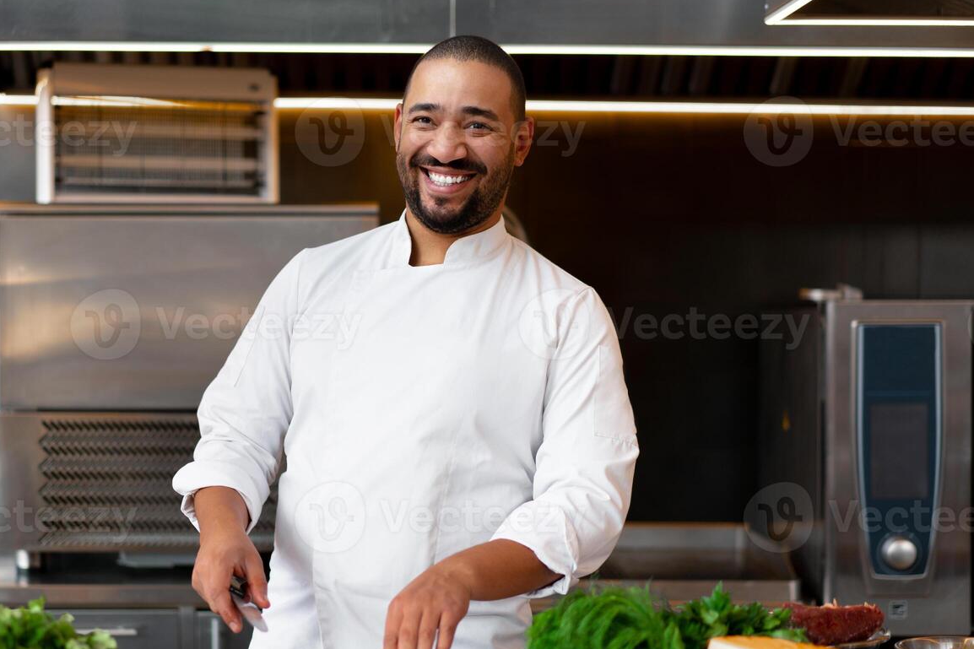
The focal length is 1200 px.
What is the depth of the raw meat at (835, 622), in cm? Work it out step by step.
Edges: (792, 622), (884, 622)
Physical size ≈ 10.5 cm
Apparent size = 884 − 792 = 92 px
Depth = focal length × physical size / apparent size = 1200 × 10.5 / 92 = 137.0 cm
